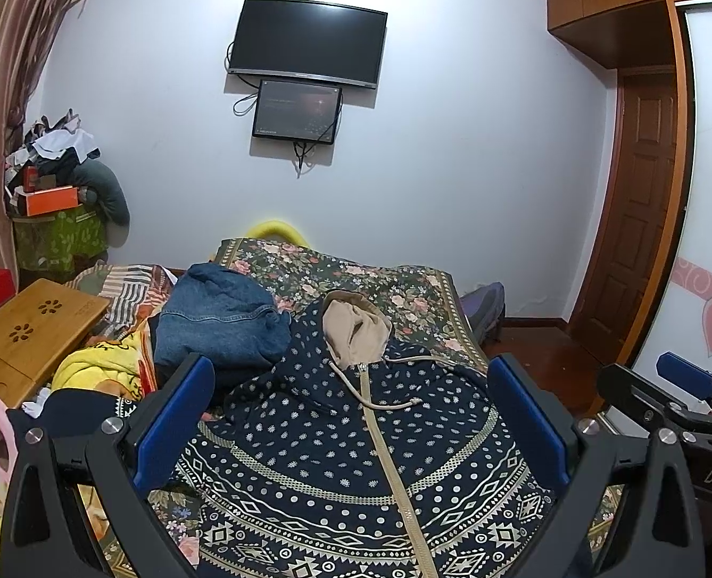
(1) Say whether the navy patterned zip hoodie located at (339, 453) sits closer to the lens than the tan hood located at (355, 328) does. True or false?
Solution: true
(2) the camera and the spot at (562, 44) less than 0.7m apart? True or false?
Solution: false
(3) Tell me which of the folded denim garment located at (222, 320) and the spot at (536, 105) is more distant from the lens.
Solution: the spot at (536, 105)
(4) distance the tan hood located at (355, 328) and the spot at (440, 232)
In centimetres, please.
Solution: about 125cm
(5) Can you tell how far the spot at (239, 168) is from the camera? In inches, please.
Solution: about 57in
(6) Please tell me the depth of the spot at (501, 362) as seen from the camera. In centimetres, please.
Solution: about 11cm
